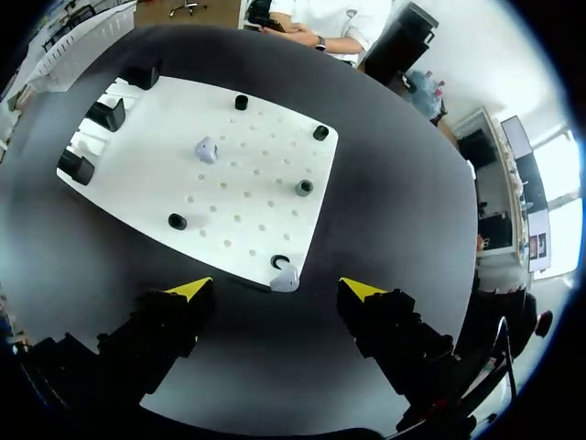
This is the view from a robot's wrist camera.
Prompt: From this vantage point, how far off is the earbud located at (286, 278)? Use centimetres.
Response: Roughly 11.5 centimetres.

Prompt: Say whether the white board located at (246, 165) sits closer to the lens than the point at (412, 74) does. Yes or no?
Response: Yes.

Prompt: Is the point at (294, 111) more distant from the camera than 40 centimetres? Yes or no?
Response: No.

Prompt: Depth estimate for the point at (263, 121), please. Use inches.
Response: Roughly 6.5 inches.

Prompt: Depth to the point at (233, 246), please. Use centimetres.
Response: Roughly 13.8 centimetres.

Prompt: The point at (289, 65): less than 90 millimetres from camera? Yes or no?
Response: No.

